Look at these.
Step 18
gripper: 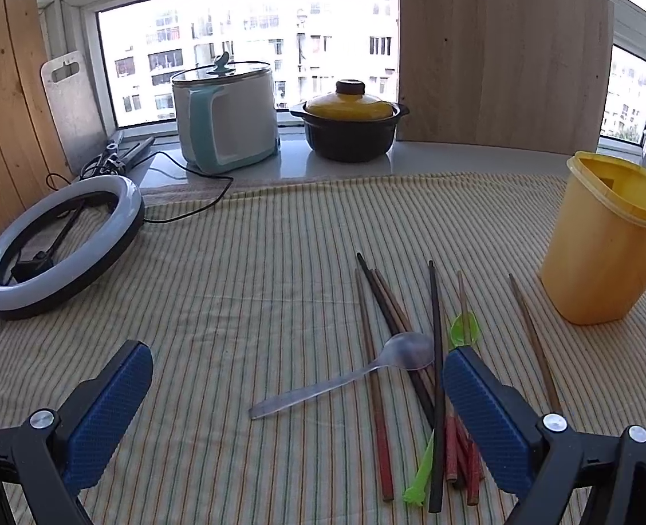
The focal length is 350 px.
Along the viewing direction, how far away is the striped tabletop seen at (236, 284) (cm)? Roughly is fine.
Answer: 33 cm
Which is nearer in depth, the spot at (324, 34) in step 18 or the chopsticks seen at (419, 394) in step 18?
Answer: the chopsticks seen at (419, 394) in step 18
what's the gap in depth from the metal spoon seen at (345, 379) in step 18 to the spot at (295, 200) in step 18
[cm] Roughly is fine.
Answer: 19 cm
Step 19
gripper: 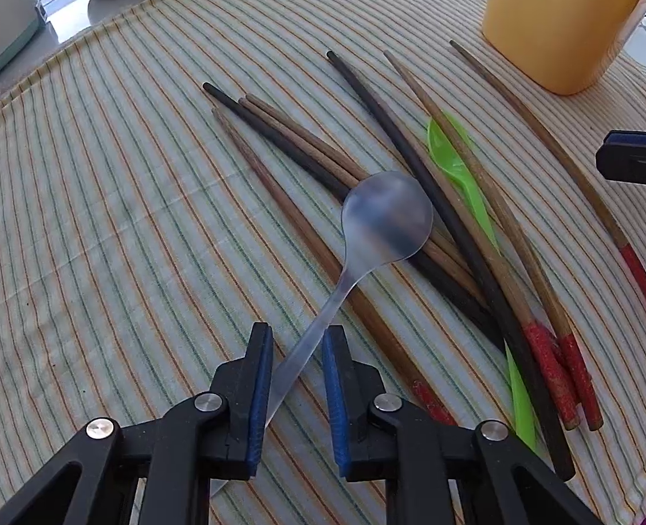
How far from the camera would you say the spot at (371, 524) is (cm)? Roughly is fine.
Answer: 10 cm
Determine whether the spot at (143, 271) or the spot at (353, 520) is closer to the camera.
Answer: the spot at (353, 520)
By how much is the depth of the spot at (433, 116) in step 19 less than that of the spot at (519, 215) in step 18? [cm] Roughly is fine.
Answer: 27 cm
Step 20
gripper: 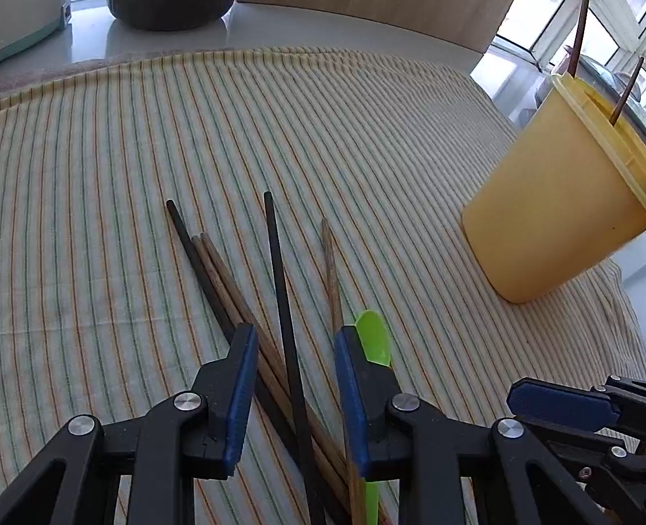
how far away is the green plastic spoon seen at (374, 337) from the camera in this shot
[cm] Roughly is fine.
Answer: 18 cm
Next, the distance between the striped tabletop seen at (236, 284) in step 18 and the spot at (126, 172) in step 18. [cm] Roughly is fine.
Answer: 36 cm
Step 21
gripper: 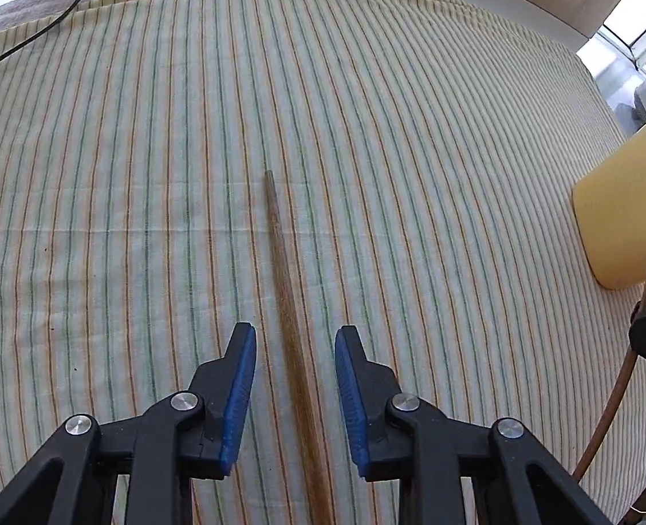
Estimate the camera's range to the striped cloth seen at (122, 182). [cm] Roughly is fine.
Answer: 14 cm
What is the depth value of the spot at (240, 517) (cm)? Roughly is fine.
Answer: 11 cm
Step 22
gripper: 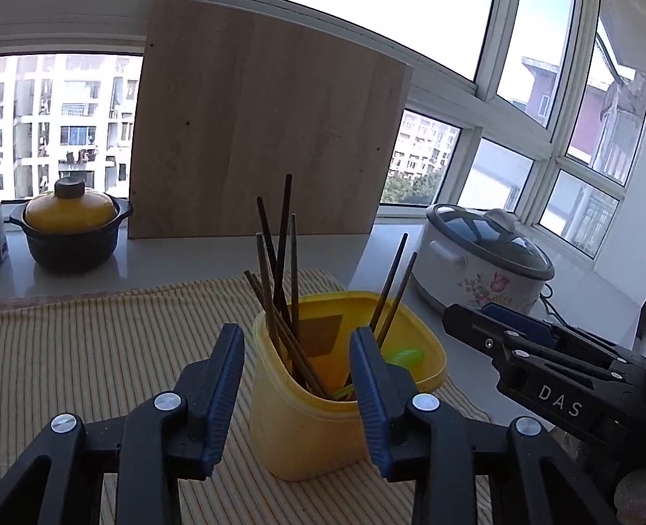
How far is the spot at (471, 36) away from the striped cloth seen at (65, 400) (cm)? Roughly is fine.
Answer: 123 cm
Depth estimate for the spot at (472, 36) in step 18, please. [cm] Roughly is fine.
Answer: 50 cm
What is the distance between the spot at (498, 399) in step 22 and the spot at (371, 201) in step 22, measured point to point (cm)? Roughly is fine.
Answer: 51 cm
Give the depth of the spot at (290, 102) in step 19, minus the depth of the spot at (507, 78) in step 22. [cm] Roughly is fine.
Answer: -81 cm
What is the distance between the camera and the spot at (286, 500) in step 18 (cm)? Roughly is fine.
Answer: 18 cm
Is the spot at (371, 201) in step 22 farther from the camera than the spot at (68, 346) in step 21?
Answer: yes
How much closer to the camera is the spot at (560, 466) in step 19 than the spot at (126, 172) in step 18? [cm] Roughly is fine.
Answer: 42 cm
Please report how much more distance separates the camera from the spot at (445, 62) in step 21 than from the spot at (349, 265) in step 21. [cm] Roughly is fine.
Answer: 7 cm
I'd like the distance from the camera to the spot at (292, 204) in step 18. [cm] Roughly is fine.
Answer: 44 cm
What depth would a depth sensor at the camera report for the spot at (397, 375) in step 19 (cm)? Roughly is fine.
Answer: 12 cm
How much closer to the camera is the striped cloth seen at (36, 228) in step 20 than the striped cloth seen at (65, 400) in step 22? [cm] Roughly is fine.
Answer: 11 cm
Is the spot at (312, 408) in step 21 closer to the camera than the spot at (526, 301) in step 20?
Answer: yes
